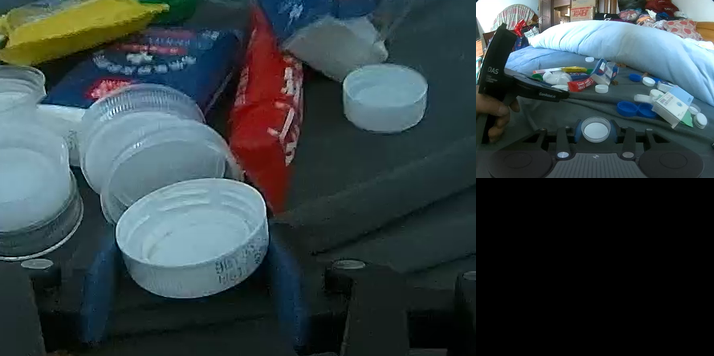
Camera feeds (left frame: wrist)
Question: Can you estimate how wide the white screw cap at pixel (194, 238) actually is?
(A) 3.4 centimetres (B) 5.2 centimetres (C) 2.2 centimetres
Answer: (A)

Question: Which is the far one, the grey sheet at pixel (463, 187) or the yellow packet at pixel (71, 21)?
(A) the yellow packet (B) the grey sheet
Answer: (A)

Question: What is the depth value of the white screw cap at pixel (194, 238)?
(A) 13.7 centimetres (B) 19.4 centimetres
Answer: (A)

